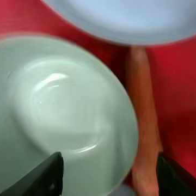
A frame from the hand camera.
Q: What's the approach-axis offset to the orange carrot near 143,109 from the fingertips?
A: 4.6 cm in the pointing direction.
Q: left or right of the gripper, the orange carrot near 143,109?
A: Right, that's it.
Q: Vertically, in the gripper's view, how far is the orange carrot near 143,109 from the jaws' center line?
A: Approximately 0.6 cm up.
